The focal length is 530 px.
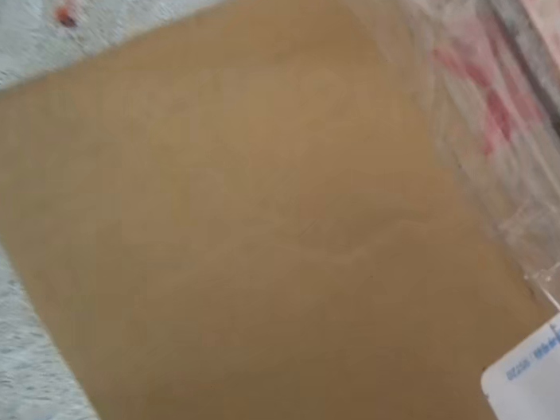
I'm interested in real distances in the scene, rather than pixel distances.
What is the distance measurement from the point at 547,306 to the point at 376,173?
4.5cm

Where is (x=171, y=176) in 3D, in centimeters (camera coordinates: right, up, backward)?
(-1.7, 0.5, -10.3)

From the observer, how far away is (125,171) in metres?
0.103

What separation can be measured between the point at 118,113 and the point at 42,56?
153 mm

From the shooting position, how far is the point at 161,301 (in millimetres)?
98

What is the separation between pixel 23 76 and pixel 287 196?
0.562ft

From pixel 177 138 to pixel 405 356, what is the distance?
0.182 ft

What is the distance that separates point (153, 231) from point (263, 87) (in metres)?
0.032

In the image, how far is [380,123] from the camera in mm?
103

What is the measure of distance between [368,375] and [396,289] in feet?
0.052

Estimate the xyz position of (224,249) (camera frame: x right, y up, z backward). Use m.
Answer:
(-0.009, -0.007, -0.100)

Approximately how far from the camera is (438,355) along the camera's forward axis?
0.097 m

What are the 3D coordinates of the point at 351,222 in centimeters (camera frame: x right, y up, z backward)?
(1.4, -0.2, -10.0)

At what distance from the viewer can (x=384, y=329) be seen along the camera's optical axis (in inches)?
3.83

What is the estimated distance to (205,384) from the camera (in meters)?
0.095

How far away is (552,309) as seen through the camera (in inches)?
4.00

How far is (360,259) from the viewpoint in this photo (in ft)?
0.324

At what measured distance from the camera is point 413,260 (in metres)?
0.099
